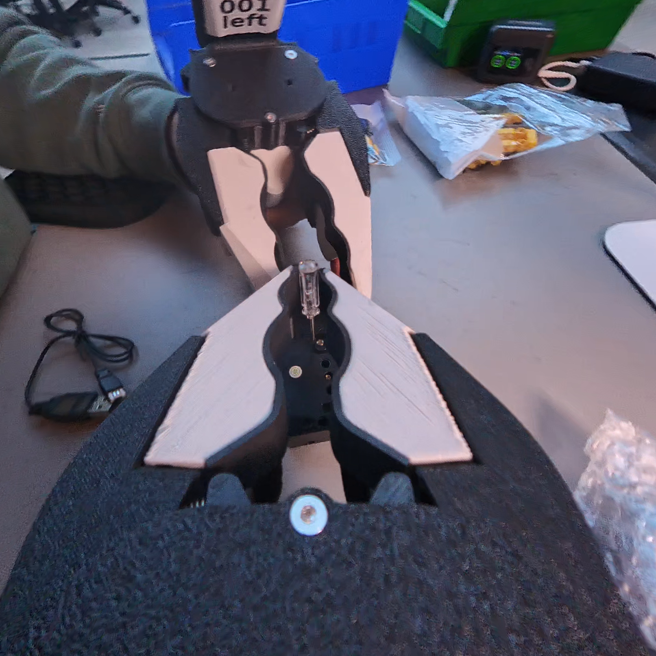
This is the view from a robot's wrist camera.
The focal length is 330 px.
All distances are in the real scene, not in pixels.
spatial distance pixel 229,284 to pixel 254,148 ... 11 cm
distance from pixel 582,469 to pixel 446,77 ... 50 cm
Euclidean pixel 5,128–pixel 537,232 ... 47 cm
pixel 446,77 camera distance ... 44 cm
